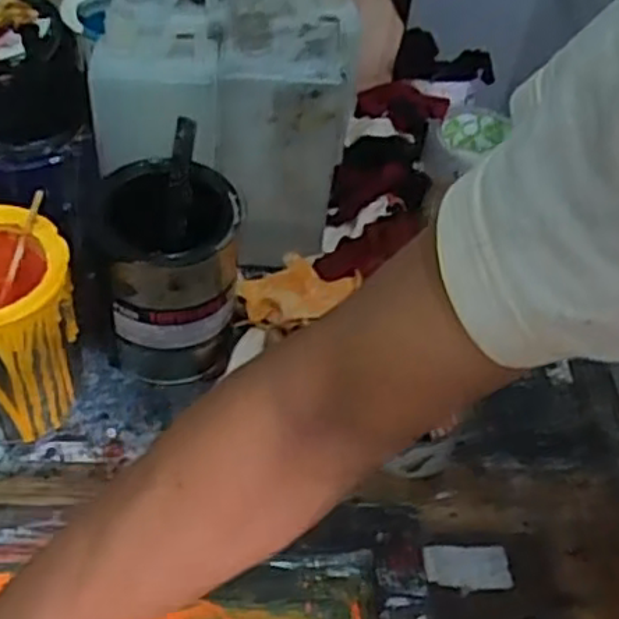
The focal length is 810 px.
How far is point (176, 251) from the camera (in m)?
0.580
